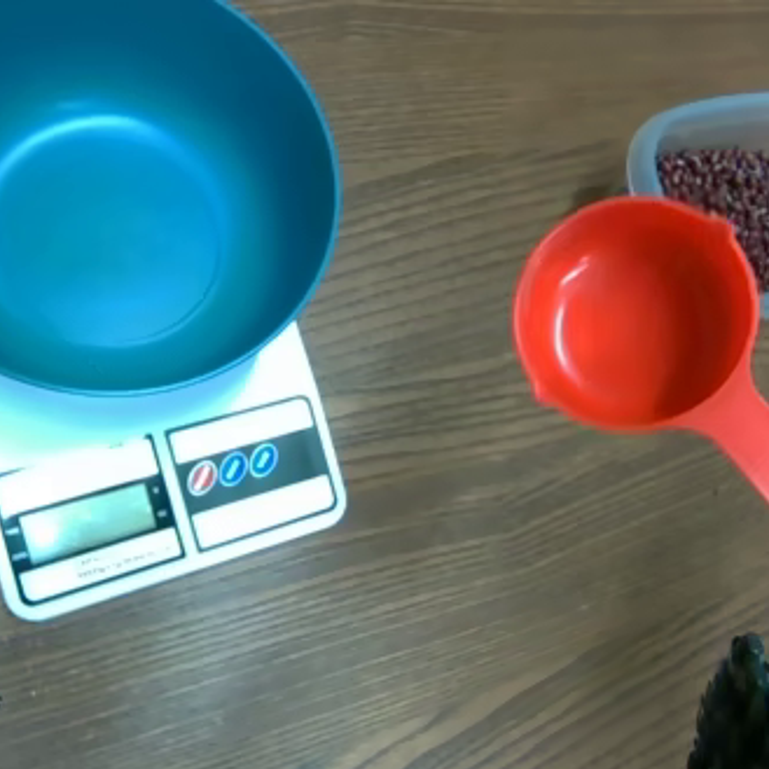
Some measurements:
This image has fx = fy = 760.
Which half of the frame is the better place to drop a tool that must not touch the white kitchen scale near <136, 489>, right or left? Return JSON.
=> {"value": "right"}
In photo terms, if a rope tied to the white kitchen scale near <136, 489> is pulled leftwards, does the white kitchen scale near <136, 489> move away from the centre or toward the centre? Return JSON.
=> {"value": "away from the centre"}
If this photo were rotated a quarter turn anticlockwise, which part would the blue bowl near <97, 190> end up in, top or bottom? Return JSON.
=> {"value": "bottom"}
